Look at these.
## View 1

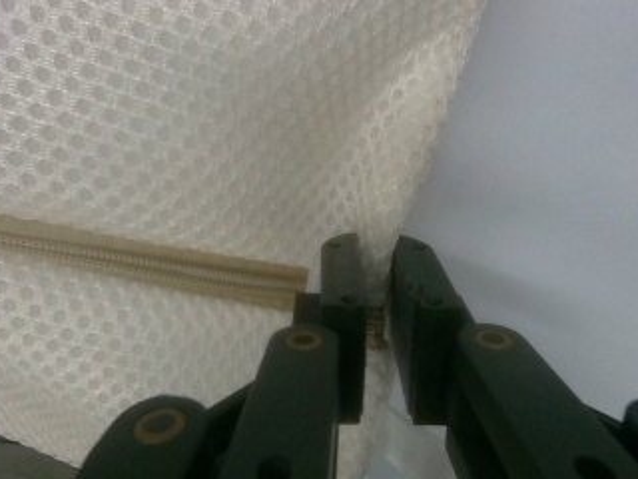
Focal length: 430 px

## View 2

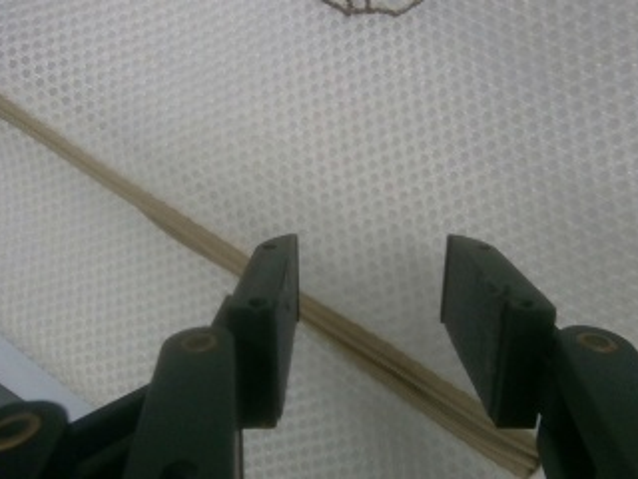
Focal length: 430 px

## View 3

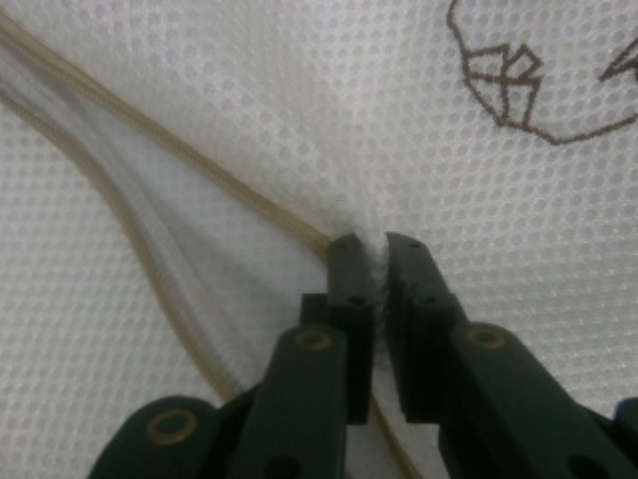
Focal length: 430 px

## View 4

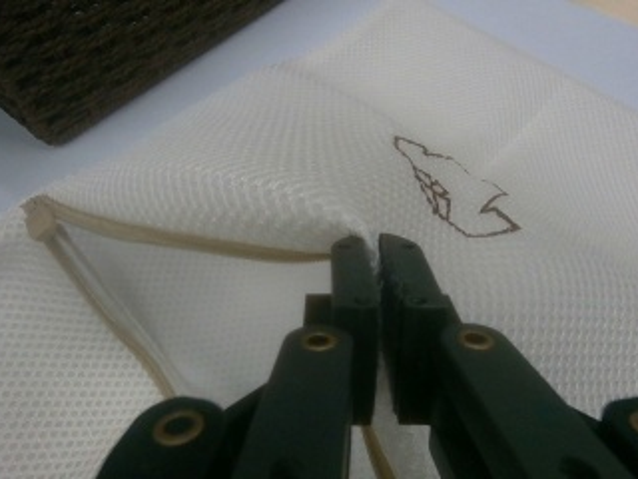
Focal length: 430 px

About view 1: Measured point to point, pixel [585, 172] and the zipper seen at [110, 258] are 14.3 cm apart.
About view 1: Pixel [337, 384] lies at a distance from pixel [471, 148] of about 10.3 cm.
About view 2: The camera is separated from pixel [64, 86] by 16.4 cm.
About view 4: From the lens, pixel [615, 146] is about 26.7 cm away.
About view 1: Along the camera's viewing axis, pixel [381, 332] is 10.1 cm out.
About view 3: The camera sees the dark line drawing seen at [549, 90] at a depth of 10.8 cm.
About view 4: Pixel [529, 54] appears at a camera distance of 30.9 cm.
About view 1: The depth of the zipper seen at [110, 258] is 11.5 cm.
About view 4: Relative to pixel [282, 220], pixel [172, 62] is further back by 18.2 cm.
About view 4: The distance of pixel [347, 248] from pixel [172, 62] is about 26.9 cm.
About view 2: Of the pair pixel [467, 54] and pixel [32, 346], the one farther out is pixel [32, 346].
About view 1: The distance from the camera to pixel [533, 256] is 14.6 cm.
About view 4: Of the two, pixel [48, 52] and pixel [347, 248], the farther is pixel [48, 52].
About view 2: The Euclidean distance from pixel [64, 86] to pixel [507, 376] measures 17.6 cm.
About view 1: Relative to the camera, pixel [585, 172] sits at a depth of 13.5 cm.
